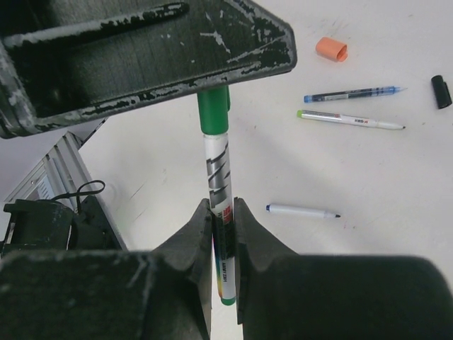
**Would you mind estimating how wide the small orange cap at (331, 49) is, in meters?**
0.027 m

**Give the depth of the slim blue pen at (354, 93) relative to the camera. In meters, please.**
0.355 m

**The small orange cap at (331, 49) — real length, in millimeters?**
46 mm

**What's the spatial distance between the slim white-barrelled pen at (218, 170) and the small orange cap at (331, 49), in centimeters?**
35.6 cm

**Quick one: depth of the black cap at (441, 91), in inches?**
12.3 in

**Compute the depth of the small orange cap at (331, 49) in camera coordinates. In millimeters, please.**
384 mm

